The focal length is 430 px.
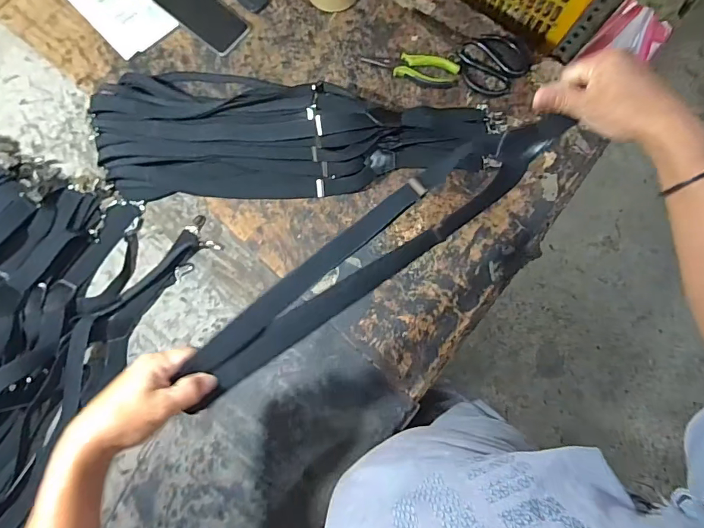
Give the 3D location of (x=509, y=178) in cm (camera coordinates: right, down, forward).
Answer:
(15.6, -8.4, 42.6)

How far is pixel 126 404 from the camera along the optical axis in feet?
1.228

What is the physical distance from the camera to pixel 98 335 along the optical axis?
634 millimetres

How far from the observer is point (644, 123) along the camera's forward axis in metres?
0.372

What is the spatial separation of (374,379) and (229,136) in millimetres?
429

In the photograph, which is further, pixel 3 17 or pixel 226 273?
pixel 3 17

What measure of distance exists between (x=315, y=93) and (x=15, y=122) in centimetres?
49.7

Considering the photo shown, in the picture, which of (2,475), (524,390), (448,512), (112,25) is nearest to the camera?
(448,512)

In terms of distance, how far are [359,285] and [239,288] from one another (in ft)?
0.941

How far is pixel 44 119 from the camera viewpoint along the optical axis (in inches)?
28.39

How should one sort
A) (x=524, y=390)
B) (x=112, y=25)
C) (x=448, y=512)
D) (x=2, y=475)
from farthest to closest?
1. (x=524, y=390)
2. (x=112, y=25)
3. (x=2, y=475)
4. (x=448, y=512)

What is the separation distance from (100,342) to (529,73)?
79.8 cm

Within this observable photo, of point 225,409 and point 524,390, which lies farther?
point 524,390

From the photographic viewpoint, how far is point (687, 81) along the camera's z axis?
4.896 feet

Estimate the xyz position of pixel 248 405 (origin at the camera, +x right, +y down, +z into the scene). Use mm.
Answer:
(-150, 205, 631)

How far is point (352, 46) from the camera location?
2.453 feet

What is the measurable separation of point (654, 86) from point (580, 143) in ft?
1.154

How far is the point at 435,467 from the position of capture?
13.44 inches

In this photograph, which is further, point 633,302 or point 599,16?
point 633,302

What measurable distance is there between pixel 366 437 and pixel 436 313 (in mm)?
207

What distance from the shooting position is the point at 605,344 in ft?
4.536

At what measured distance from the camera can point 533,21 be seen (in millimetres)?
828

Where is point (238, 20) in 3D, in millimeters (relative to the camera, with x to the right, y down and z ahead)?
(-196, -419, 749)
